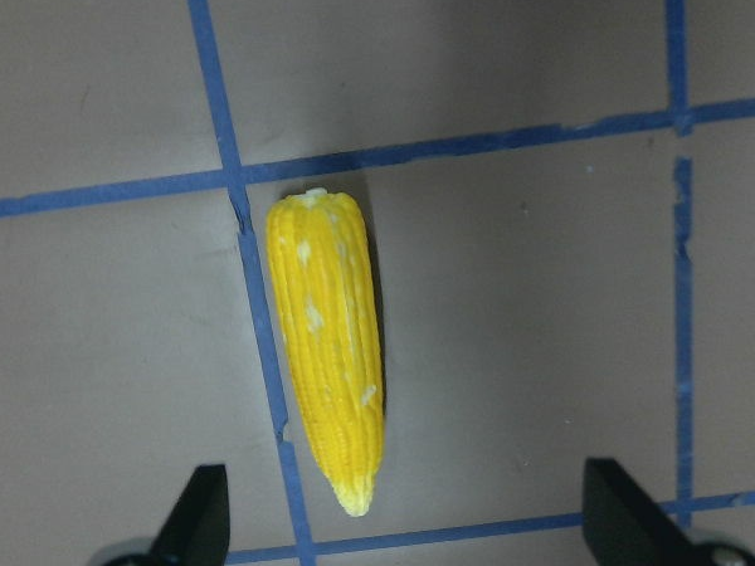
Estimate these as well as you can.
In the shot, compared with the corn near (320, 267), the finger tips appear lower.
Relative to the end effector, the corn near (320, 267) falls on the left.
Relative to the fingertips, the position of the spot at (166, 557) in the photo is lower.
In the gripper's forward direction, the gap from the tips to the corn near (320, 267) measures 123mm.
